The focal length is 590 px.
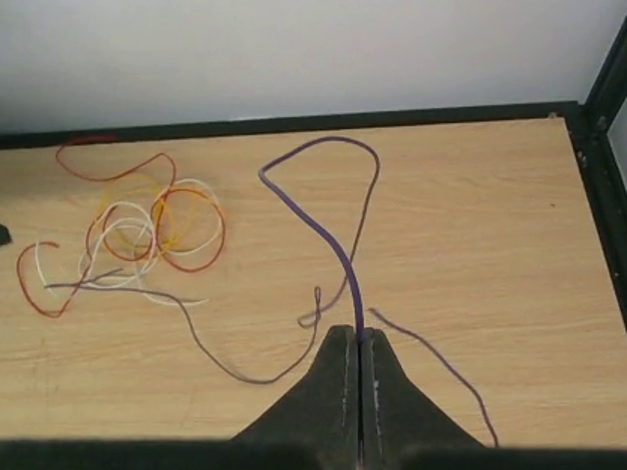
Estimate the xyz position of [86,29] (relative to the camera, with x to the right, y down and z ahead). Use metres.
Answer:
(-0.219, -0.198, 0.594)

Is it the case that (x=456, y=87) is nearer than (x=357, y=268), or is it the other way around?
(x=357, y=268)

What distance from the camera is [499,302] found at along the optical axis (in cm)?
53.8

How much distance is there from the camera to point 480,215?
58.8cm

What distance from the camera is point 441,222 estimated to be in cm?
58.8

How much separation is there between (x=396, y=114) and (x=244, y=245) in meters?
0.243

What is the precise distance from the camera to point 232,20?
58.7cm

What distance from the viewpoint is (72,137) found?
70.4cm

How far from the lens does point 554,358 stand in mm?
506

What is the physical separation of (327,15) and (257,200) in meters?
0.195

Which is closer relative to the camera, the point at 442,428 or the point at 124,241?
the point at 442,428

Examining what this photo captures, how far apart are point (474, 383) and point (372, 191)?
0.736 feet

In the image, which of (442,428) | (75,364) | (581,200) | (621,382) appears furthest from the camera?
(581,200)

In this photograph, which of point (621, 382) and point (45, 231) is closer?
point (621, 382)

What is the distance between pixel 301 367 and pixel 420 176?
238mm

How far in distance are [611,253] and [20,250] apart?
59.8 centimetres

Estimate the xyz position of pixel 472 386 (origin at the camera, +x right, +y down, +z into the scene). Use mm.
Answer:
(136, 132, 500)

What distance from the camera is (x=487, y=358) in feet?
1.677

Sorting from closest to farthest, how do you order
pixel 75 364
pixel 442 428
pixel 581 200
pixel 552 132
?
1. pixel 442 428
2. pixel 75 364
3. pixel 581 200
4. pixel 552 132

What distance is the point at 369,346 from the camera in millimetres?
124

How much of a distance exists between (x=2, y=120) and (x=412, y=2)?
0.475 m

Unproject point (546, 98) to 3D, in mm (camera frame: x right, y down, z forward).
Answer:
(272, -164, 681)

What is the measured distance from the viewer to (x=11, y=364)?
54.7 cm
